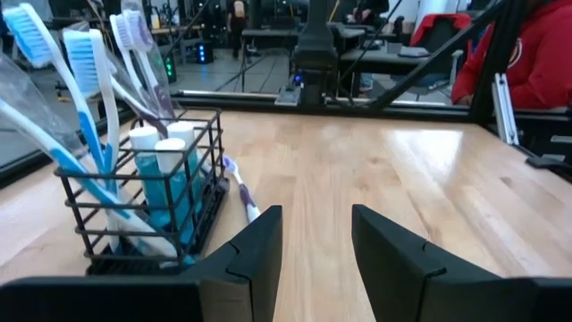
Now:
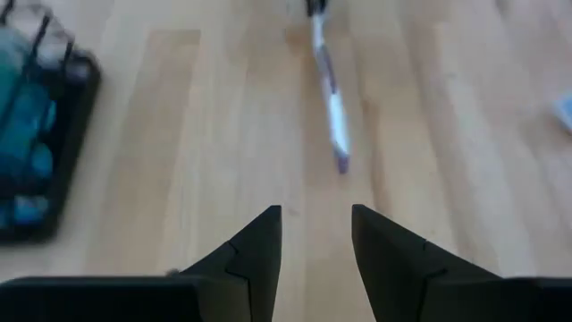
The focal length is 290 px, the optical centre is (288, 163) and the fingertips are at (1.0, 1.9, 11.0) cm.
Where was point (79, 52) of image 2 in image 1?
[226, 175]
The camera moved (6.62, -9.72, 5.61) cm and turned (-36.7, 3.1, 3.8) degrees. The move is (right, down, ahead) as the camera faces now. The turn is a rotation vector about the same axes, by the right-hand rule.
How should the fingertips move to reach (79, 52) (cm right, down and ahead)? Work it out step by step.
In image 1: (226, 175)
Lens distortion: small
With the camera's turn undone = (226, 175) rotated by (36.7, -3.1, -3.8) degrees = (188, -30)
Disparity in x = 188 - 79 = 109 px
Pixels from centre = 188 - 288 = -100 px
Depth = (focal length * move right - pixels from centre * move ahead) / disparity = (290 * 6.62 - (-100) * 5.61) / 109 = (1919.8 - (-561)) / 109 = 2480.8 / 109 = 22.8 cm
Right of the camera: about -16.6 cm
Down from the camera: about -8.9 cm
Offset = (right, down, depth) - fingertips = (-16.6, -8.9, 22.8) - (1.0, 1.9, 11.0) = (-17.6, -10.8, 11.8) cm
Would closing now pinch that exact spot? no
